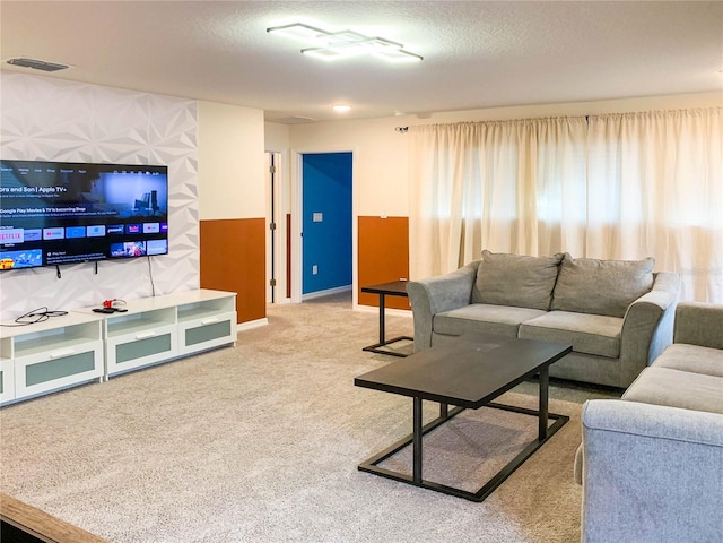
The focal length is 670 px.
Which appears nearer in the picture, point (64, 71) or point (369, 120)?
point (64, 71)

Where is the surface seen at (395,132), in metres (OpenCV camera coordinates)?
(0.38, -1.54, 7.47)

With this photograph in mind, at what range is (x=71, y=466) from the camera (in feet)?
11.2

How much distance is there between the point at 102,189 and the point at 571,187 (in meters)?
4.18

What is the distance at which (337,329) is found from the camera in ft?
22.2

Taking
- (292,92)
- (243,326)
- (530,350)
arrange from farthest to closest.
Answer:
1. (243,326)
2. (292,92)
3. (530,350)

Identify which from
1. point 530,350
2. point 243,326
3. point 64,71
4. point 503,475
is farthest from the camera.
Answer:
point 243,326

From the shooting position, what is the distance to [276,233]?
8.22m

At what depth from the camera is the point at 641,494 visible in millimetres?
2227

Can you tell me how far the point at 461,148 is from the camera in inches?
274

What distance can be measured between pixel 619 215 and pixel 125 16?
4.59 meters

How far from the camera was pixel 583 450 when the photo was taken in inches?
93.0

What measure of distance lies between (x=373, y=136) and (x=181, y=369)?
3.64 metres

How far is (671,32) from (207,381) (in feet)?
12.3

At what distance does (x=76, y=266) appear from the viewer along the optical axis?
206 inches

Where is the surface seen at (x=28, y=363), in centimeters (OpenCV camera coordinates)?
(-218, 60, 439)

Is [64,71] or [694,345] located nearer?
[694,345]

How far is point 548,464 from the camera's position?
3.42 m

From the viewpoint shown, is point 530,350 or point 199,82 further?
point 199,82

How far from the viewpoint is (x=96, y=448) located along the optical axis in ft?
12.0

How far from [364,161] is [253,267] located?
186 cm

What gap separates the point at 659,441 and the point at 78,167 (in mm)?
4413

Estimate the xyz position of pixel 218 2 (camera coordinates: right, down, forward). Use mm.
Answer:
(-665, -1249, 3125)
